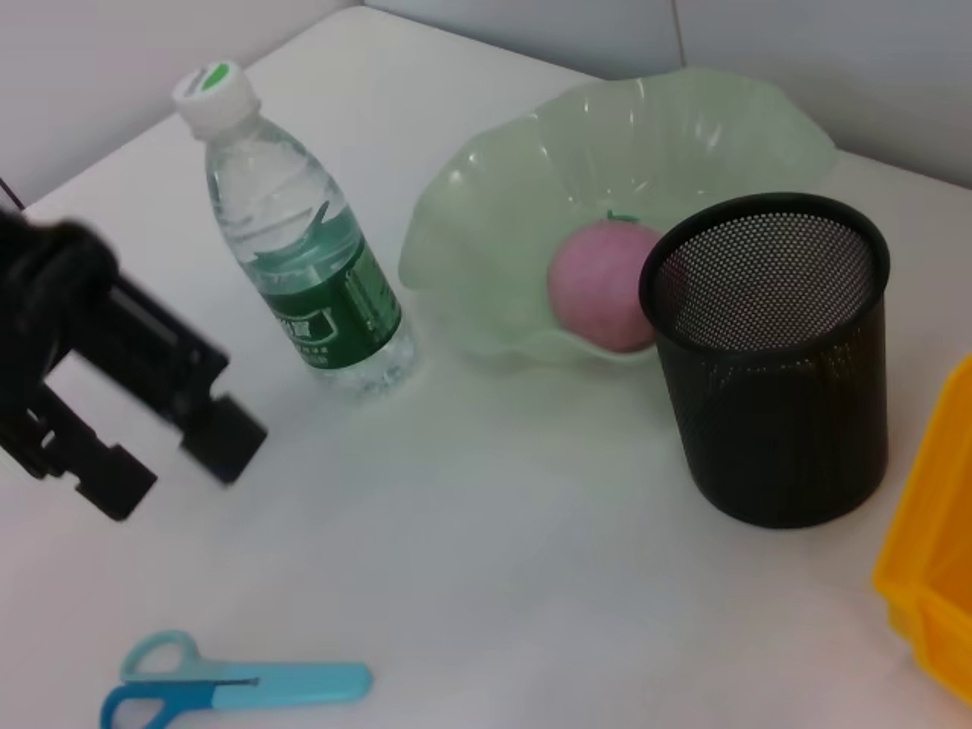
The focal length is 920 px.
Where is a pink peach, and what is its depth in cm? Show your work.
Pixel: (596, 283)
Edge pixels: (598, 347), (606, 218)
Size in pixels = √((606 - 598)² + (347 - 218)²) = 129 px
Real size ≈ 6.1 cm
Depth = focal length · real size / size in pixels = 920 · 6.1 / 129 = 43.5 cm
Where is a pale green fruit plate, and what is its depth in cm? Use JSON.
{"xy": [501, 183], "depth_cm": 52.8}
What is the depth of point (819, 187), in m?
0.50
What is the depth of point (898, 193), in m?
0.48
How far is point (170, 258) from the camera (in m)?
0.66
